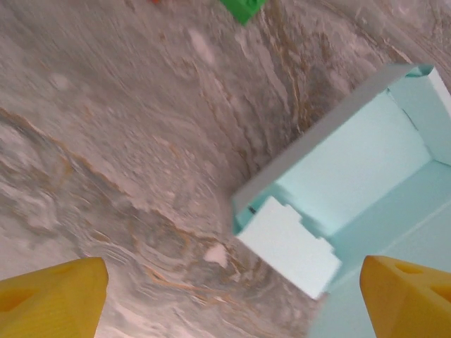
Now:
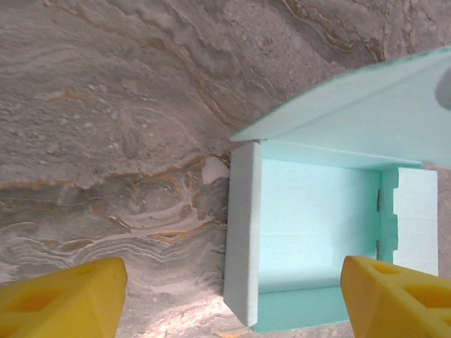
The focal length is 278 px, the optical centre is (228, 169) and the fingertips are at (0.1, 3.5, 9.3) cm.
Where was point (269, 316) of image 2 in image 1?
out of view
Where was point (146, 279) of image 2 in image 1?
[119, 294]
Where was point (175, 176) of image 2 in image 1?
[190, 240]
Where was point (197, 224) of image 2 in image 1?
[179, 282]
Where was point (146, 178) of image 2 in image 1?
[172, 227]
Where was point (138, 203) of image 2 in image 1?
[155, 240]
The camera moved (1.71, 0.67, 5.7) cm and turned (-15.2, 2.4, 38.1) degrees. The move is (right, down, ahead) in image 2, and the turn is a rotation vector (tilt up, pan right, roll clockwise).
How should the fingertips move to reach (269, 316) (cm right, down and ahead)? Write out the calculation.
Match in image 1: out of view, so can't triangulate
Estimated depth ≈ 16.9 cm
Right of the camera ≈ 2.5 cm
Down from the camera ≈ 9.1 cm
From the fingertips = (right, down, depth) - fingertips = (2.5, 9.1, 16.9) - (0.1, 3.5, 9.3) = (2.4, 5.6, 7.6) cm
If I closed now, would that point be between the fingertips? no
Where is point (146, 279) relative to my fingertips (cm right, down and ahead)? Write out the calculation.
Match in image 1: (119, 294)
Lens distortion: small
With the camera's turn undone = (119, 294) rotated by (15.2, -2.4, -38.1) degrees = (188, 258)
Shift in x = 188 - 146 = 42 px
Pixels from centre = 188 - 228 = -40 px
Depth = (focal length · move right - pixels from centre · move ahead) / shift = (278 · 1.71 - (-40) · 5.7) / 42 = (475.38 - (-228)) / 42 = 703.38 / 42 = 16.7 cm
Right of the camera = (x - centre x) · depth / focal length = (146 - 228) · 16.7 / 278 = -4.9 cm
Down from the camera = (y - centre y) · depth / focal length = (279 - 169) · 16.7 / 278 = 6.6 cm
From the fingertips = (right, down, depth) - fingertips = (-4.9, 6.6, 16.7) - (0.1, 3.5, 9.3) = (-5.0, 3.1, 7.4) cm
If I closed now, would that point be between the fingertips? no
